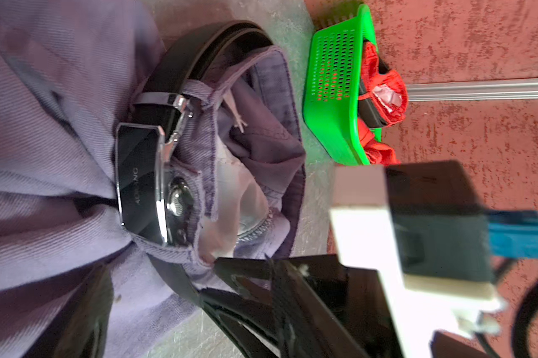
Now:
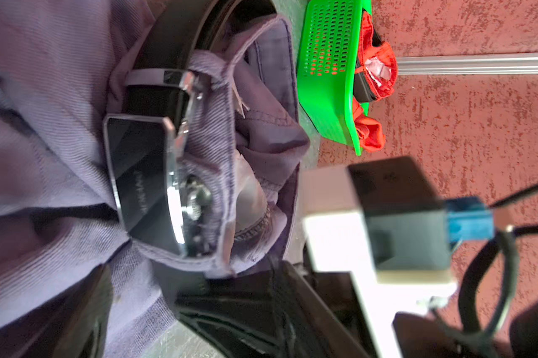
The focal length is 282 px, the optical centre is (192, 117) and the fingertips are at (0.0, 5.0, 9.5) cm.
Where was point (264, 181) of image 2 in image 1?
[266, 189]
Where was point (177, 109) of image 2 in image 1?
[169, 122]
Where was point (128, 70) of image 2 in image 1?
[140, 92]
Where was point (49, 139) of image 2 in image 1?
[87, 143]
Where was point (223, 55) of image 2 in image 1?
[212, 83]
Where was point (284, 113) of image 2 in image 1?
[282, 128]
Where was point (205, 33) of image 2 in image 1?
[200, 66]
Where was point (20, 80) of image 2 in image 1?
[72, 98]
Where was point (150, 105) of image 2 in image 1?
[150, 118]
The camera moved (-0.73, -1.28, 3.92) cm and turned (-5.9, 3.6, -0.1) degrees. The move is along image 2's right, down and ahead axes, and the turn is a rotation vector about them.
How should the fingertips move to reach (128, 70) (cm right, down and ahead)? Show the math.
Same point in image 1: (140, 92)
Lens distortion: small
With the camera's turn undone = (140, 92) rotated by (5.9, -3.6, 0.1) degrees = (121, 62)
Disparity in y = 62 − 70 = -8 px, too small to triangulate
Depth ≈ 14.5 cm
Right of the camera = (x − centre x) × depth ÷ focal length = (128 − 192) × 14.5 ÷ 282 = -3.3 cm
Down from the camera = (y − centre y) × depth ÷ focal length = (70 − 117) × 14.5 ÷ 282 = -2.4 cm
Offset = (right, down, depth) − fingertips = (-3.3, -2.4, 14.5) − (0.0, 5.0, 9.5) = (-3.3, -7.4, 5.0) cm
Between the fingers? no
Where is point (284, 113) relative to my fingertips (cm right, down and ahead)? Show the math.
Same point in image 1: (282, 128)
Lens distortion: small
With the camera's turn undone = (282, 128) rotated by (5.9, -3.6, 0.1) degrees = (263, 99)
Disparity in x = 263 − 284 = -21 px
Pixels from centre = 263 − 192 = 71 px
Depth = (focal length × move right − pixels from centre × move ahead) ÷ disparity = (282 × (-0.73) − 71 × 3.92) ÷ (-21) = (-205.86 − 278.32) ÷ (-21) = -484.18 ÷ (-21) = 23.1 cm
Right of the camera = (x − centre x) × depth ÷ focal length = (284 − 192) × 23.1 ÷ 282 = 7.5 cm
Down from the camera = (y − centre y) × depth ÷ focal length = (113 − 117) × 23.1 ÷ 282 = -0.3 cm
Offset = (right, down, depth) − fingertips = (7.5, -0.3, 23.1) − (0.0, 5.0, 9.5) = (7.5, -5.3, 13.6) cm
Between the fingers? no
